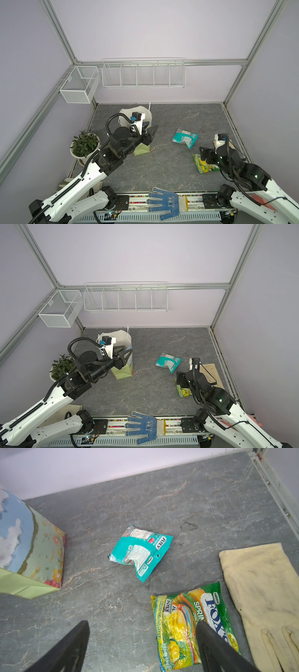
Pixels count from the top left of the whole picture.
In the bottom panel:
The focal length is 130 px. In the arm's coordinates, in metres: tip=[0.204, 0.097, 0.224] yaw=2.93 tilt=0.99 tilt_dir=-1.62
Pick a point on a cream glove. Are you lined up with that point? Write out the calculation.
Cream glove: pixel (263, 593)
Where the gripper would land if lowered vertically: (163, 629)
Gap right in the picture: about 0.204 m
Gap up in the picture: about 0.057 m
Picture right, in the arm's axes = (cos(yaw), sin(yaw)) = (cos(2.93), sin(2.93)) = (-0.978, 0.210)
Picture up, in the arm's axes = (-sin(yaw), cos(yaw)) = (-0.210, -0.978)
Move = gap right * picture right + gap up * picture up = 0.204 * (-0.978, 0.210) + 0.057 * (-0.210, -0.978) = (-0.211, -0.013) m
Goal = tip + move = (0.204, 0.097) + (-0.211, -0.013) = (-0.007, 0.084) m
Length of the move = sqrt((-0.211)^2 + (-0.013)^2) = 0.211 m
Lined up (within 0.02 m)? 0.211 >= 0.02, so no
